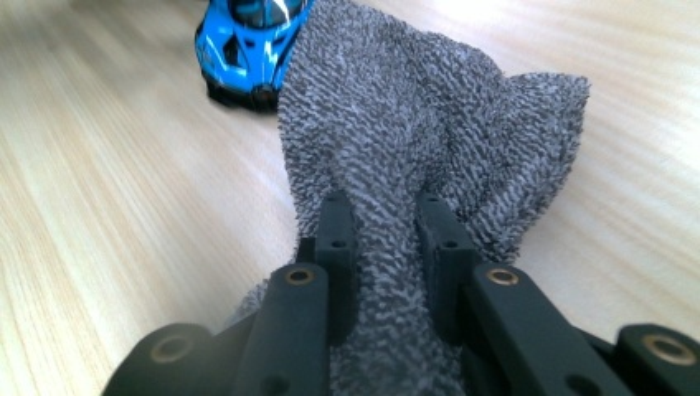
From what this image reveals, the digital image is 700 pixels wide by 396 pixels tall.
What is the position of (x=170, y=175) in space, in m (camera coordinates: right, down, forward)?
(-0.081, -0.010, 0.162)

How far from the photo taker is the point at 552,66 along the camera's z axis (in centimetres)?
16.6

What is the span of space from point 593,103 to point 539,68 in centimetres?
2.9

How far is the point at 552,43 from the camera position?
0.568 feet

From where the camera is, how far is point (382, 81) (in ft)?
0.325

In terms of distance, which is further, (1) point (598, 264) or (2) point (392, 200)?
(1) point (598, 264)

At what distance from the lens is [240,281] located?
134 millimetres

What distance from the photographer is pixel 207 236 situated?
14.5 centimetres

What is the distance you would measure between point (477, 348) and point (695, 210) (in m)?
0.122

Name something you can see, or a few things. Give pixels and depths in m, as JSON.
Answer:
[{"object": "grey knitted cloth", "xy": [428, 124], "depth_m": 0.096}]

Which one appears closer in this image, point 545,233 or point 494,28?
point 545,233

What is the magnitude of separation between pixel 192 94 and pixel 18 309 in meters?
0.117

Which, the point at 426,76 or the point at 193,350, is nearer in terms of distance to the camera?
the point at 193,350

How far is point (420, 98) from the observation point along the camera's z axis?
10.0 cm

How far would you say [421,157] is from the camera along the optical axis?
0.090 m

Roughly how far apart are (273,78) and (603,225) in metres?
0.143

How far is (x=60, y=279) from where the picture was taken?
0.143 meters

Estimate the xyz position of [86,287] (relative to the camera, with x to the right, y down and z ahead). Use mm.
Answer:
(-103, 36, 140)
